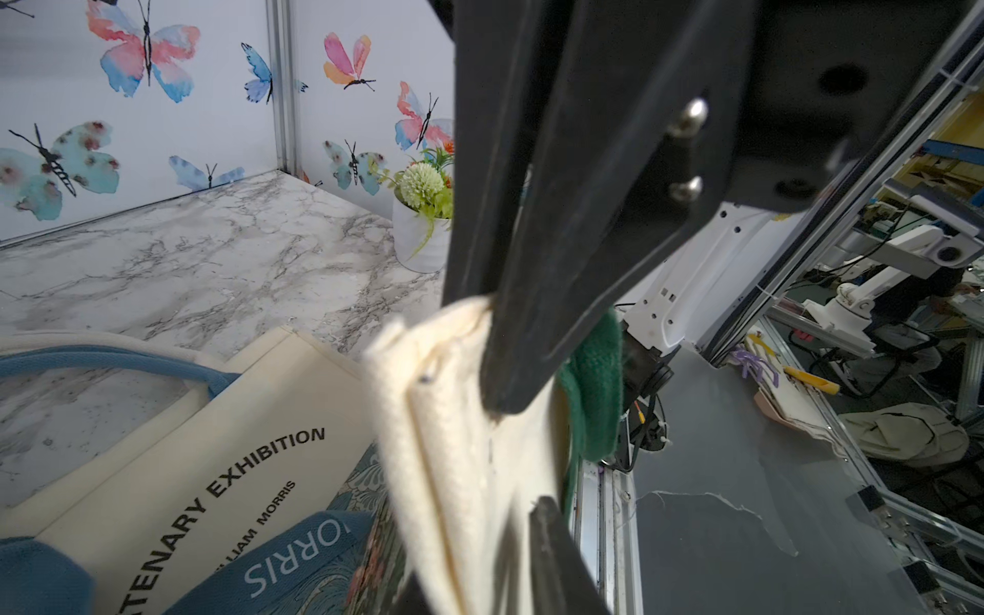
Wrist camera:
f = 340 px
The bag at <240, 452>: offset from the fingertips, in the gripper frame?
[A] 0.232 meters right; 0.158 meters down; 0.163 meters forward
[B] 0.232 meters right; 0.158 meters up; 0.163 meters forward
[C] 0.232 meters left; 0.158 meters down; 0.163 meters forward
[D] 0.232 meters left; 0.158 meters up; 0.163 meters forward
C
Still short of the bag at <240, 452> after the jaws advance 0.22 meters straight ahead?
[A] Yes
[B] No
B
